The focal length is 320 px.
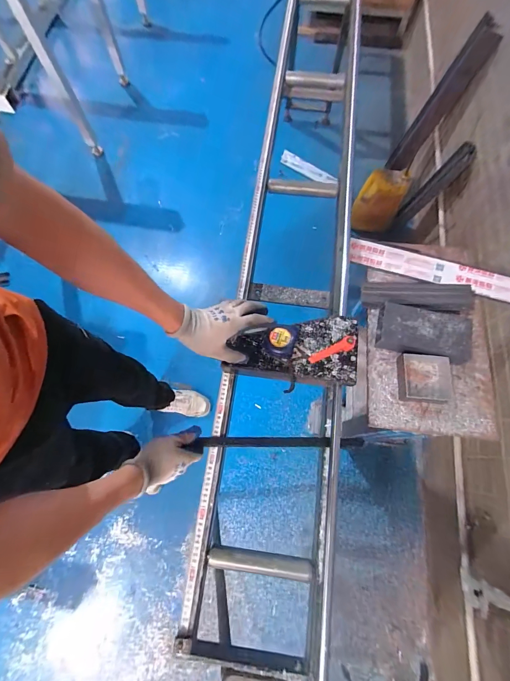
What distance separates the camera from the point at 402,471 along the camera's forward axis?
4.048 ft

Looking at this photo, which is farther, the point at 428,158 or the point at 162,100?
the point at 162,100

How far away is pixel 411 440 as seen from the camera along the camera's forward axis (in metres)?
1.261

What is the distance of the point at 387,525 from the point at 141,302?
120.8 cm

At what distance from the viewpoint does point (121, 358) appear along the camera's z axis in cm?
93.3

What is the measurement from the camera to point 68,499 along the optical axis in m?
0.426

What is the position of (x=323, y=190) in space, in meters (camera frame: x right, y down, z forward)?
(0.188, -0.412, 0.870)

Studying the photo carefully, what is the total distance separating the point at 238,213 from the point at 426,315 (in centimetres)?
128.0

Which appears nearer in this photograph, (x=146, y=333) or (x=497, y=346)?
(x=497, y=346)

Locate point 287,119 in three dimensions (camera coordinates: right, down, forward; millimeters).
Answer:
(185, -1265, 1808)

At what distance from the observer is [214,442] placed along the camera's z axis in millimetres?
643

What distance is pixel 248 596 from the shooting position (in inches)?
44.35

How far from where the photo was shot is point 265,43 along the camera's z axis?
202.6 centimetres

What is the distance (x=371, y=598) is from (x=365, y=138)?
7.294 ft

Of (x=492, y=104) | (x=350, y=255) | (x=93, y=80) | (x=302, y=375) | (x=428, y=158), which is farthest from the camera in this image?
(x=93, y=80)

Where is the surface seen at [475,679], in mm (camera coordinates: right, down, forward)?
(579, 886, 827)

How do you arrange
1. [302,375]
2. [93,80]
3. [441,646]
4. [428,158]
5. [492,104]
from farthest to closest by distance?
[93,80] → [428,158] → [492,104] → [441,646] → [302,375]

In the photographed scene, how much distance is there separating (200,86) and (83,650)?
3.041 meters

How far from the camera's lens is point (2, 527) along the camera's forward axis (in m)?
0.344

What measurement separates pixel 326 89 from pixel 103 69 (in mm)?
1804

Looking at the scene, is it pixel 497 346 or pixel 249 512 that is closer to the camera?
pixel 497 346

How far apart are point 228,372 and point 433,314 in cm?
48.7

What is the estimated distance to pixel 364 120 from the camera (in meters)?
2.215
